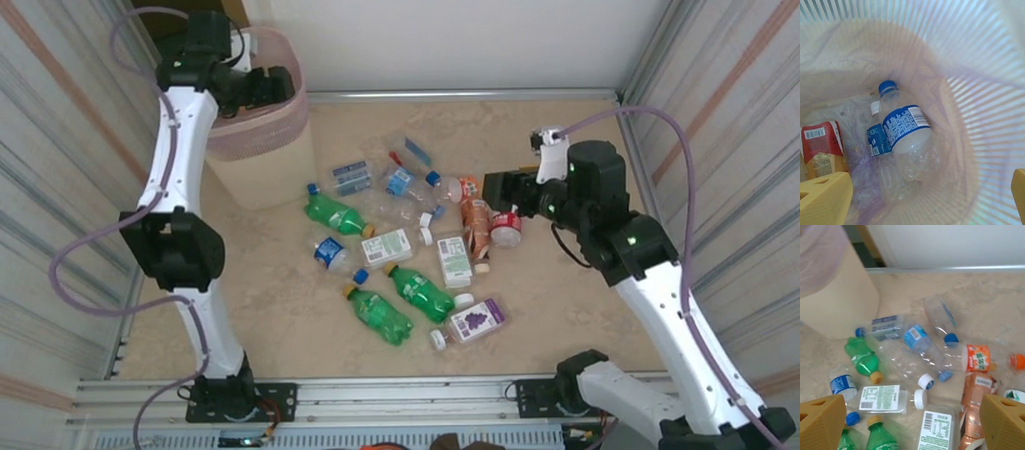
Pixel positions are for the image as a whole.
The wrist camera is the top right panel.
### Estimate depth: the tall beige rectangular bin seen at (1005,94). Give it in mm.
118 millimetres.

### Tell me whether the hand should shift up or down, as the wrist camera sees it, to point at the tall beige rectangular bin seen at (1005,94).
It has to go up to point at the tall beige rectangular bin seen at (1005,94).

### fingers to the red-and-orange labelled pack seen at (821,150) how far
Give it in mm.
Distance is 225 millimetres.

### How much left-right adjustment before the fingers are lined up with the tall beige rectangular bin seen at (1005,94) in mm?
Maybe 49 millimetres right.

